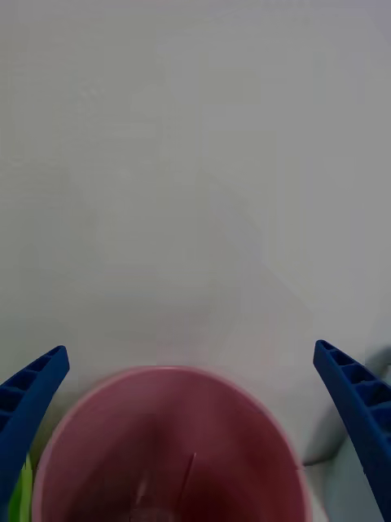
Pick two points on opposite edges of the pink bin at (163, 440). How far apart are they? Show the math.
Real span ≈ 16.0 cm
Edges: (48, 444), (287, 444)
Span in pixels = 287 - 48 = 239 px
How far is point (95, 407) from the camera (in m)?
0.241
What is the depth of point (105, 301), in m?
0.227
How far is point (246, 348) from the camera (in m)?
0.292
